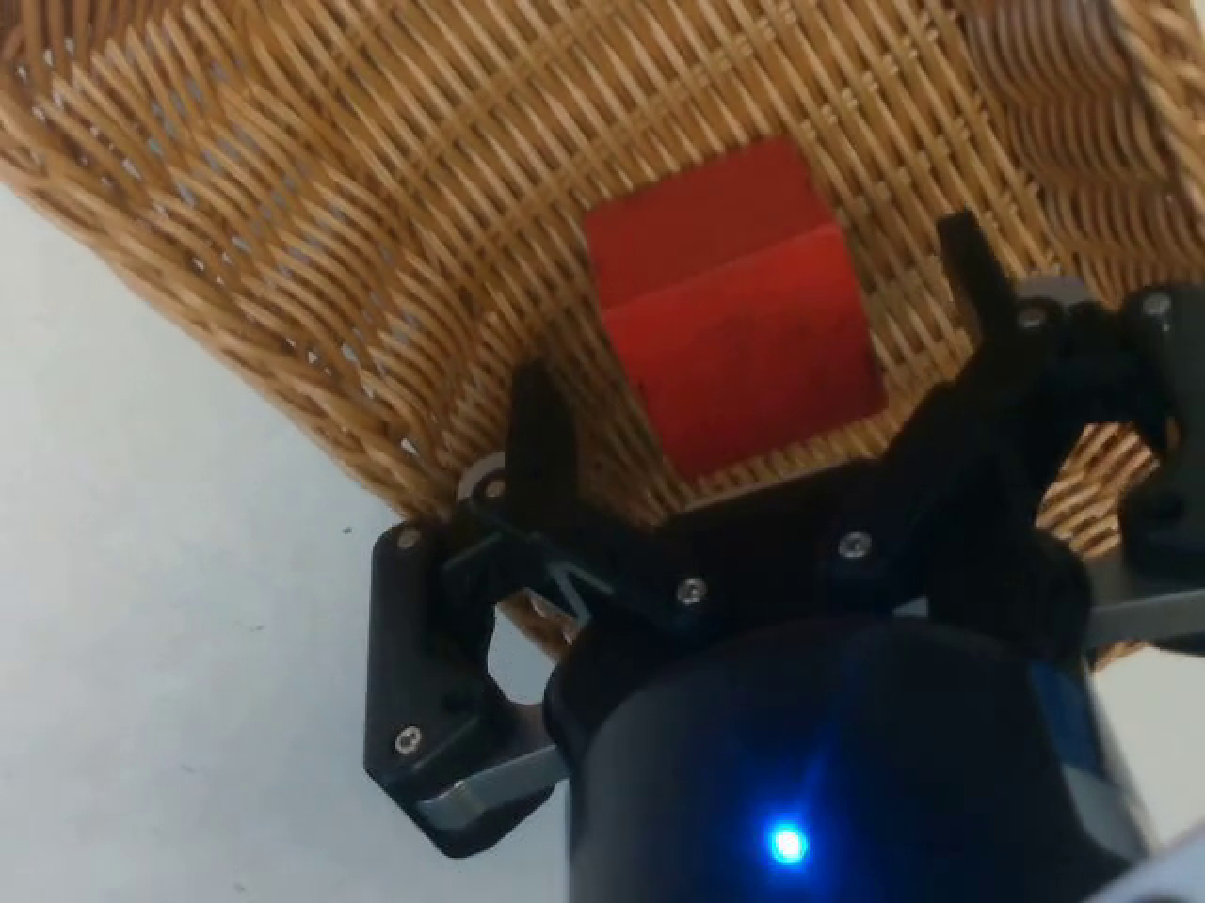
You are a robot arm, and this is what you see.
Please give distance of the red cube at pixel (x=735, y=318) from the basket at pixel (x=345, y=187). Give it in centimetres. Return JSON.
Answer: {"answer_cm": 9.5}
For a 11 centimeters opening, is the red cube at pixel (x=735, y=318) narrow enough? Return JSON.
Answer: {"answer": true}
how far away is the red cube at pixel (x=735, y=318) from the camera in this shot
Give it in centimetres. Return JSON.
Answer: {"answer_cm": 23.3}
